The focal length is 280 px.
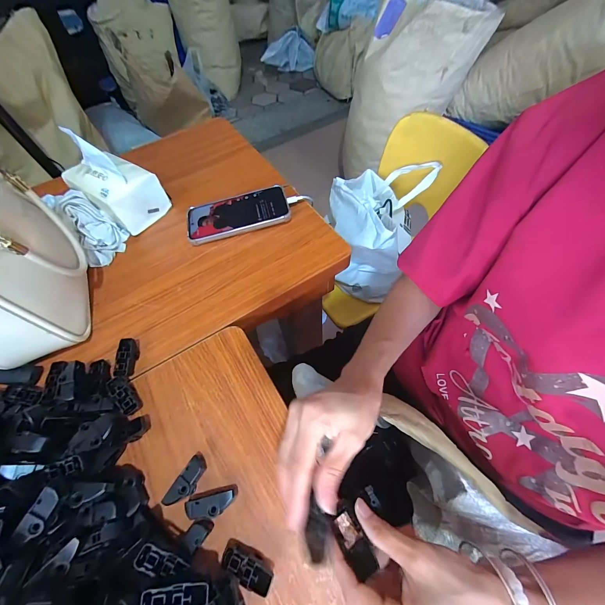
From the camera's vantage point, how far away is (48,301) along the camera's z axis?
328 millimetres

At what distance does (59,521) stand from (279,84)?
7.978 ft

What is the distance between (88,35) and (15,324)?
2096 mm

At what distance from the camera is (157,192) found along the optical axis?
0.460 meters

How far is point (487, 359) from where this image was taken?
307 millimetres

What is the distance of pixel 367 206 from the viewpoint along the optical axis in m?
0.580

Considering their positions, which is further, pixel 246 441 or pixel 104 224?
pixel 104 224

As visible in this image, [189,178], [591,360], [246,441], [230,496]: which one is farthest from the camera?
[189,178]

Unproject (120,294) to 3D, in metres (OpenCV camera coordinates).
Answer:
(-0.267, -0.012, 0.408)

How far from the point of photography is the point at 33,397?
0.321 meters

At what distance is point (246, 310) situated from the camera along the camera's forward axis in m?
0.382

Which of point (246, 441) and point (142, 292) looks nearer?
point (246, 441)

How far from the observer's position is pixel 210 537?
0.261 metres

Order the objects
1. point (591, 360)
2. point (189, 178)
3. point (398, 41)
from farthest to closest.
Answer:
point (398, 41)
point (189, 178)
point (591, 360)

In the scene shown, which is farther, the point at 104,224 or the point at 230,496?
the point at 104,224

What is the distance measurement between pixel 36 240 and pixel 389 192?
0.671 meters

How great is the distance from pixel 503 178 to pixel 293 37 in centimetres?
209.1

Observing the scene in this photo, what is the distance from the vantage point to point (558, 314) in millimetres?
190

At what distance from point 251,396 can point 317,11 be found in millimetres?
2402

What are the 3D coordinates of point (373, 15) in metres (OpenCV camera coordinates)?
(0.385, -1.550, 1.494)

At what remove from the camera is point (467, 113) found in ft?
3.231

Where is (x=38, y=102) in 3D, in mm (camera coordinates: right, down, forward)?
(-870, -659, 911)

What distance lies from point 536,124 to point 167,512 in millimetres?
454
